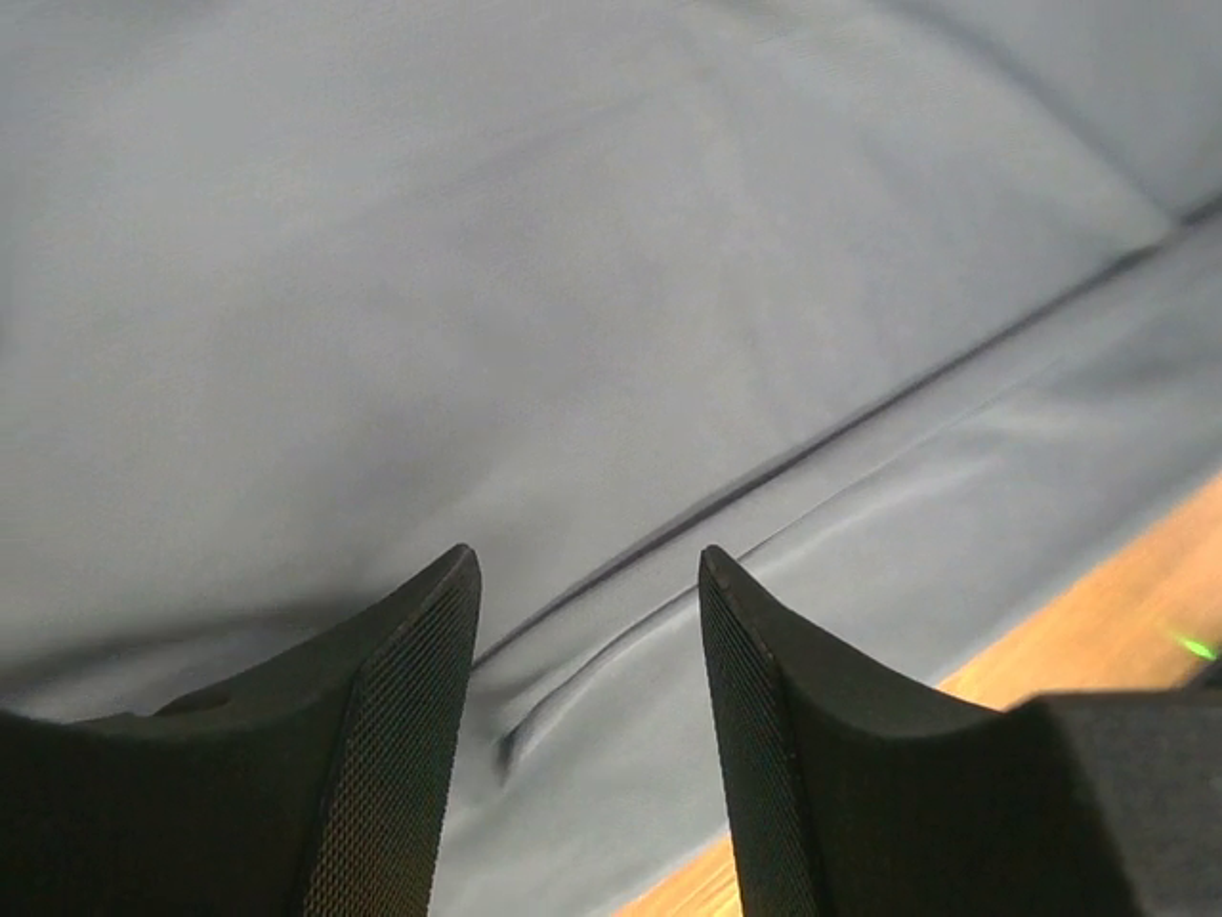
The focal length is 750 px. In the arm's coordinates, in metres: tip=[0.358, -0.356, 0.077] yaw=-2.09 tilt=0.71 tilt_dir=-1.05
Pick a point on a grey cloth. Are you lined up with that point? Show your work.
Grey cloth: at (548, 285)
Going straight down, the gripper lands at: (512, 488)
Offset right in the picture ≈ 0.011 m
Offset up in the picture ≈ 0.051 m
Picture right, in the arm's axes = (cos(yaw), sin(yaw)) = (cos(-2.09), sin(-2.09)) = (-0.496, -0.868)
Picture up, in the arm's axes = (-sin(yaw), cos(yaw)) = (0.868, -0.496)
Move = offset right × picture right + offset up × picture up = 0.011 × (-0.496, -0.868) + 0.051 × (0.868, -0.496) = (0.039, -0.035) m
New position = tip + move = (0.358, -0.356) + (0.039, -0.035) = (0.397, -0.391) m
Length of the move = √(0.039² + (-0.035)²) = 0.052 m
Lined up (within 0.02 m)? 0.052 ≥ 0.02, so no
